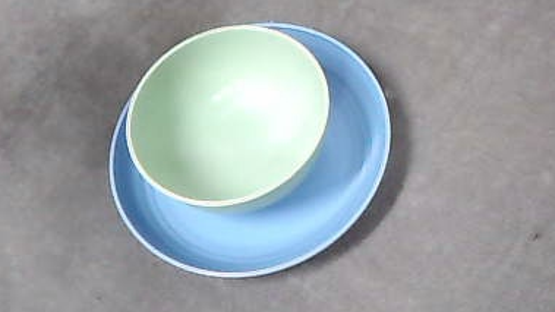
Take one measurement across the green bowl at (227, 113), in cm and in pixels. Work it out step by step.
Physical size ~ 13.8 cm
Opposite edges: (128, 116), (327, 116)
Size in the image = 327 - 128 = 199 px
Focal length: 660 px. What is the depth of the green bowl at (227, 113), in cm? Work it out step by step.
Distance = focal length * physical size / size in the image = 660 * 13.8 / 199 = 45.8 cm
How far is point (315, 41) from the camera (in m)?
0.493
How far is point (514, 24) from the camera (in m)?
0.487
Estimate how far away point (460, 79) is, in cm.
47.7
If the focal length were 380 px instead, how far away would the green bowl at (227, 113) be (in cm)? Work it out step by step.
Distance = focal length * physical size / size in the image = 380 * 13.8 / 199 = 26.4 cm
